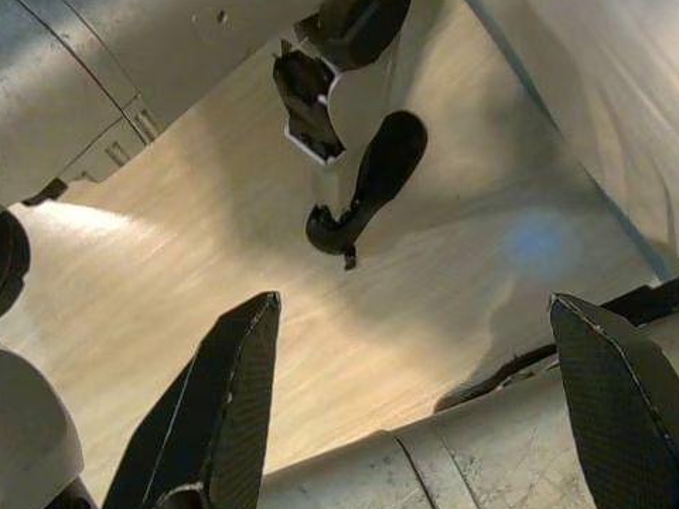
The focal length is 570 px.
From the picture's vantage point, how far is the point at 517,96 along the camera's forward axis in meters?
0.60

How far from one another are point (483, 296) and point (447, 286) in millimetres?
40

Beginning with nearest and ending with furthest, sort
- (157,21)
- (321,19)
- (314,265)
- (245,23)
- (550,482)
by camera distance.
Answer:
(550,482)
(157,21)
(245,23)
(321,19)
(314,265)

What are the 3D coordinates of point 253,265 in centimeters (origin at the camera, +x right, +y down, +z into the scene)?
(-10.1, 1.3, 69.9)

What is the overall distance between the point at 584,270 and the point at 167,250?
1.608 ft

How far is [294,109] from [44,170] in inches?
8.26

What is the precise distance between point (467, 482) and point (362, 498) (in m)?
0.03

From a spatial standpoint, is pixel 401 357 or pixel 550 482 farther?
pixel 401 357

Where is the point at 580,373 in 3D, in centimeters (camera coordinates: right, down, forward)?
(4.2, 2.1, 9.9)

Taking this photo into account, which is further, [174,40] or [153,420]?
[174,40]

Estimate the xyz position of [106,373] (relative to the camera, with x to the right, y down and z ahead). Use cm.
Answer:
(-29.1, 15.0, 75.0)

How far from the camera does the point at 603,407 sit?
0.09m

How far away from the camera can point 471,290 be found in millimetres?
622

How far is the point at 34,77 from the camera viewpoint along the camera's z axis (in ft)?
0.65

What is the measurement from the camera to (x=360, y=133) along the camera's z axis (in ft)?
1.40

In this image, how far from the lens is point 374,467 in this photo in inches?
7.02

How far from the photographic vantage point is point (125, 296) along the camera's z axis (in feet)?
2.46

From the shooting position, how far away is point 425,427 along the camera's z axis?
0.629 feet

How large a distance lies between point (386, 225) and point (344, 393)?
0.647 feet

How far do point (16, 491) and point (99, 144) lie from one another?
0.12 meters

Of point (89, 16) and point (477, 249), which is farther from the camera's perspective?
point (477, 249)

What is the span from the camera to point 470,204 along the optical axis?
62.6cm

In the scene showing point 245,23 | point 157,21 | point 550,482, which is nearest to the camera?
point 550,482
